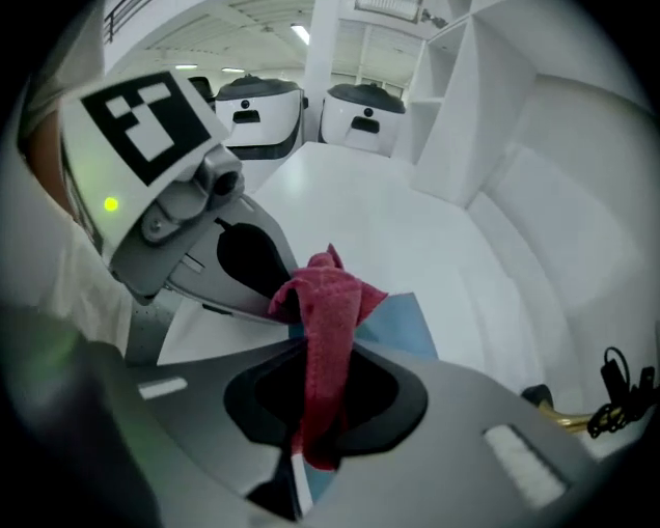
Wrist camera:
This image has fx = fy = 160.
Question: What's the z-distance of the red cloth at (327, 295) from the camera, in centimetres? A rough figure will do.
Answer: Around 9 cm.

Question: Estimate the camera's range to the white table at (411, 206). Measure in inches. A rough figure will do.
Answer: 12 in or so.

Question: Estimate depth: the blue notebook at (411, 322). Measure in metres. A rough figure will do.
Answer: The camera is 0.16 m from the blue notebook at (411, 322).

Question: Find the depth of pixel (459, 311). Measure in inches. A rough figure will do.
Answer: It's about 7 in away.

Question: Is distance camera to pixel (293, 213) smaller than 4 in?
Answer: nope

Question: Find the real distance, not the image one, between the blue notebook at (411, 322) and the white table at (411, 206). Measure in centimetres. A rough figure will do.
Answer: That's roughly 27 cm.

